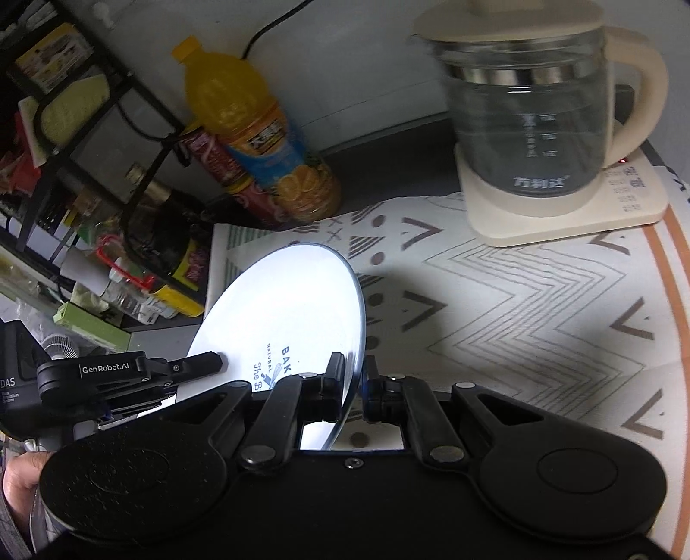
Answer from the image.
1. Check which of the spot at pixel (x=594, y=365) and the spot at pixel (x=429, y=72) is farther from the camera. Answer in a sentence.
Measured from the camera, the farther of the spot at pixel (x=594, y=365) and the spot at pixel (x=429, y=72) is the spot at pixel (x=429, y=72).
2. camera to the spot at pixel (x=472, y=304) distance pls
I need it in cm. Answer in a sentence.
The z-distance from the camera to the spot at pixel (x=472, y=304) is 27.1 centimetres.
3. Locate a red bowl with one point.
I don't see any red bowl in this image.
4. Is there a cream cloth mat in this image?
yes
